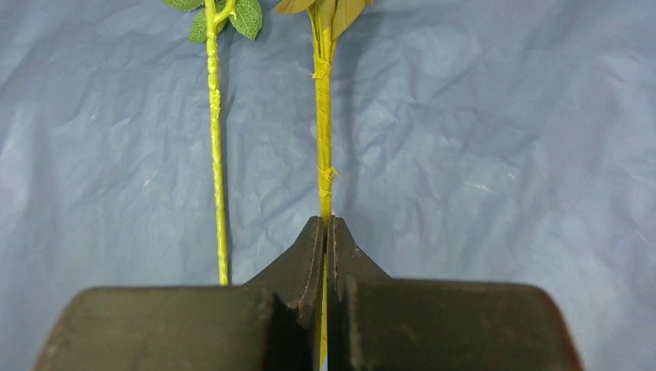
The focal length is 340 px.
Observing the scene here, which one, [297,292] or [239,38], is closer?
[297,292]

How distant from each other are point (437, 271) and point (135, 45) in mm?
220

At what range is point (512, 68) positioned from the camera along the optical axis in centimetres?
17.5

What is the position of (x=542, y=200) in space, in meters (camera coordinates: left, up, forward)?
(-0.107, -0.007, 0.168)

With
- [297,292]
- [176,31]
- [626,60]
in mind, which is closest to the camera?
[297,292]

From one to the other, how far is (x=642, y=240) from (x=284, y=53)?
205mm

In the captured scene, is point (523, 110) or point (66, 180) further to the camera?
point (66, 180)

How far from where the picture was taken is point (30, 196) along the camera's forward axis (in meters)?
0.202

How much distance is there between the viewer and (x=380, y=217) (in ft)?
0.597

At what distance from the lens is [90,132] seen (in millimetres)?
201

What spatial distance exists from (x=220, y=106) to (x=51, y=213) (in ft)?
0.402

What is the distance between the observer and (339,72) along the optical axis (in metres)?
0.187

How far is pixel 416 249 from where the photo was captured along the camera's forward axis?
179 mm

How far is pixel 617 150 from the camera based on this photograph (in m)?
0.163

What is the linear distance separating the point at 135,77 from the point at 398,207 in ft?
0.566

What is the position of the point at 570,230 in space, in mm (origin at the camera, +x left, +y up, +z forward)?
(-120, -22, 166)

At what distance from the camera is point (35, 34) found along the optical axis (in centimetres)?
21.0

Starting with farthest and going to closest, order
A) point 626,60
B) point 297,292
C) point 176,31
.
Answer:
1. point 176,31
2. point 626,60
3. point 297,292

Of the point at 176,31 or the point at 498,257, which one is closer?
the point at 498,257

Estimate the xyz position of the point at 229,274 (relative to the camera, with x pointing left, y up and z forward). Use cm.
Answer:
(5.5, -5.0, 19.0)

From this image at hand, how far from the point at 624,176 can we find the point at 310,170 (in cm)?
15.4

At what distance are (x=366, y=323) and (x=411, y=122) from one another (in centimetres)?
16.2

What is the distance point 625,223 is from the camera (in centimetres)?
16.3
